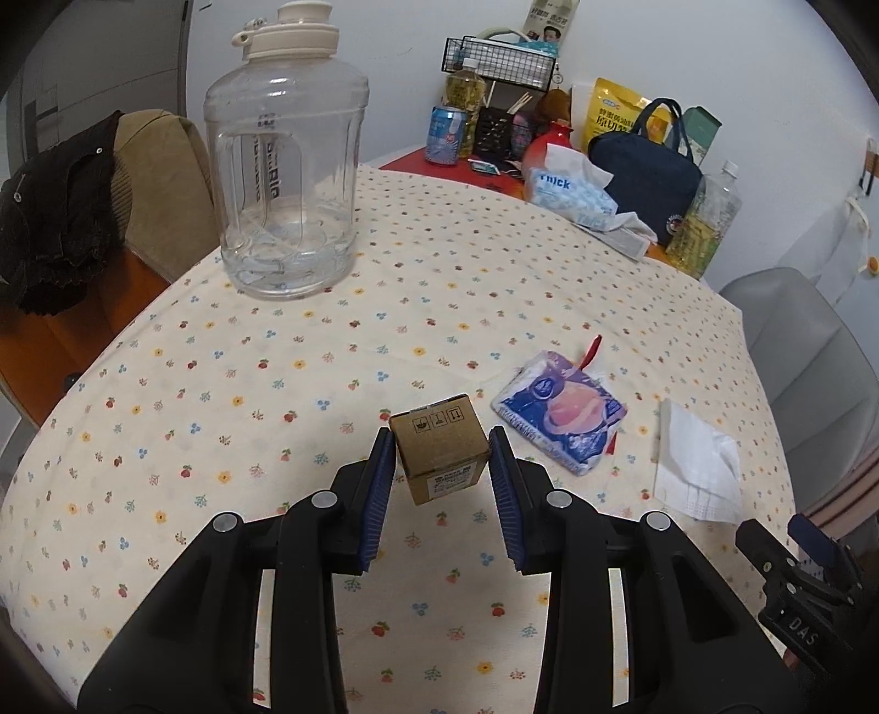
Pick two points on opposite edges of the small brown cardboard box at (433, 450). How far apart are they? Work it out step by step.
Real size ≈ 3.2 cm
Edge pixels: (400, 462), (484, 433)
Size in the image = √((484 − 400)² + (462 − 433)²) = 89 px
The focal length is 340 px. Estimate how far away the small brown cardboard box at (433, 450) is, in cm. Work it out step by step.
Distance from the camera = focal length × real size ÷ size in the image = 340 × 3.2 ÷ 89 = 12.2 cm
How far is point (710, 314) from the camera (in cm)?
37.9
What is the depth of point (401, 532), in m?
0.15
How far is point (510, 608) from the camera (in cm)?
12.6
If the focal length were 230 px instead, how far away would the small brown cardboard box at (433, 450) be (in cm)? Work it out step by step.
Distance from the camera = focal length × real size ÷ size in the image = 230 × 3.2 ÷ 89 = 8.3 cm
